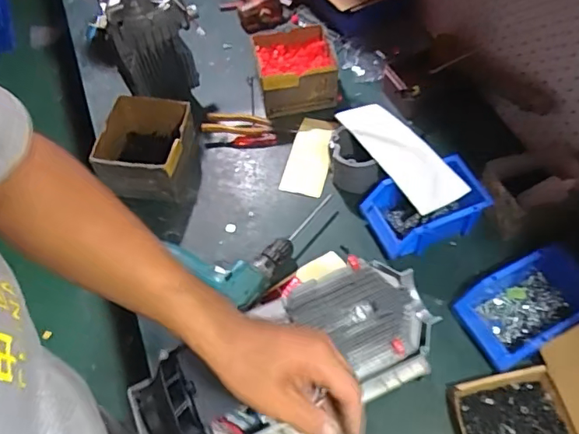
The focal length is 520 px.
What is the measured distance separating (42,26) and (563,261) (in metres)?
2.56

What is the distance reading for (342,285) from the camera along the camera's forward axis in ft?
2.04

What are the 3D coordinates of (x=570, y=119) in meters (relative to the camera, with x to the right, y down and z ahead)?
(0.446, -0.155, 0.810)

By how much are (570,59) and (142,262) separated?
71.3cm

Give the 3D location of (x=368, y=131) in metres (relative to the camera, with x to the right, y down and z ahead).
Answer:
(0.137, -0.149, 0.902)

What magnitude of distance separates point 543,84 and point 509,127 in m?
0.09

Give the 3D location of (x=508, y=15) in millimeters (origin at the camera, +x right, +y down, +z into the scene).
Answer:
(376, -347, 883)

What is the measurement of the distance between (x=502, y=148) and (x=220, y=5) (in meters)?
0.75

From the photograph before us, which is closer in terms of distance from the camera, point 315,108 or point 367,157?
point 367,157

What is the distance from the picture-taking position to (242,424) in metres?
0.62

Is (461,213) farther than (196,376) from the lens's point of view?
Yes

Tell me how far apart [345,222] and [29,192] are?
0.56 meters

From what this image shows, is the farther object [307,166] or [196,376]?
[307,166]

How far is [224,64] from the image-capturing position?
1.13 m

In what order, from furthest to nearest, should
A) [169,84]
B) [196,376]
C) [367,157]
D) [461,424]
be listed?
1. [169,84]
2. [367,157]
3. [461,424]
4. [196,376]

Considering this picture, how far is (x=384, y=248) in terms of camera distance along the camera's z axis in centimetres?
84.5

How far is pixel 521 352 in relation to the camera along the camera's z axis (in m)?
0.69

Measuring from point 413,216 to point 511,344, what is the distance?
251 mm

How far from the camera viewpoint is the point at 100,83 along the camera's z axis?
1.15m

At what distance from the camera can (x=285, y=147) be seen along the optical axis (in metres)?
0.99

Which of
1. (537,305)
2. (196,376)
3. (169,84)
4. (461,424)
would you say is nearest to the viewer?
(196,376)

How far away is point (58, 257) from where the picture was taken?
44.9 cm

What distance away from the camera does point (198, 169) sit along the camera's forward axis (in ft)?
3.28
